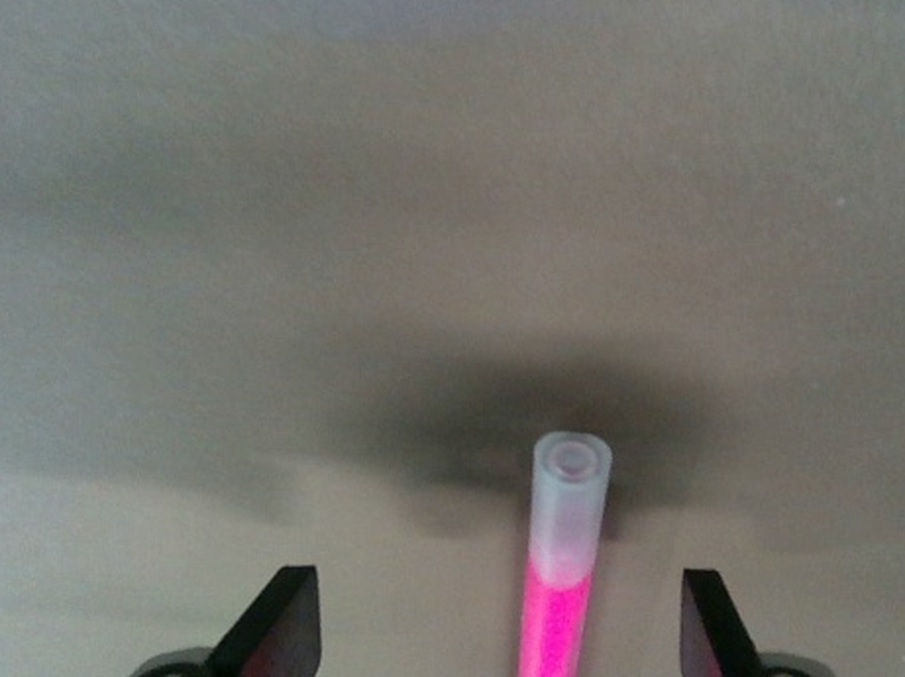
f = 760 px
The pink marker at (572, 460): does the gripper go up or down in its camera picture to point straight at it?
up
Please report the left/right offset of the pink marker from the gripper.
right by 1.6 centimeters
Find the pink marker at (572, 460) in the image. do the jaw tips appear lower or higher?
lower
